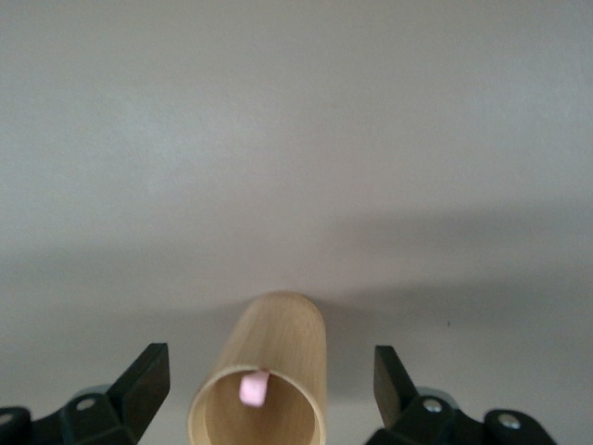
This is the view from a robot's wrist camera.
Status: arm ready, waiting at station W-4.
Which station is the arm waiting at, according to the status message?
The arm is waiting at station W-4.

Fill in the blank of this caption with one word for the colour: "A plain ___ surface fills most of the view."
Grey

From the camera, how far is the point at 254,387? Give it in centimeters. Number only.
19.2

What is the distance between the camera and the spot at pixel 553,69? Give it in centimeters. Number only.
27.6

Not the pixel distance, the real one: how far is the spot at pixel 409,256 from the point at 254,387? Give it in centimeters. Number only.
17.5

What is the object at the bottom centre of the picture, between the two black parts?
It is a hollow wooden cylinder, like a cup or tube, with its open end facing the camera.

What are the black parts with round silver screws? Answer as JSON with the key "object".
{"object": "gripper fingers"}

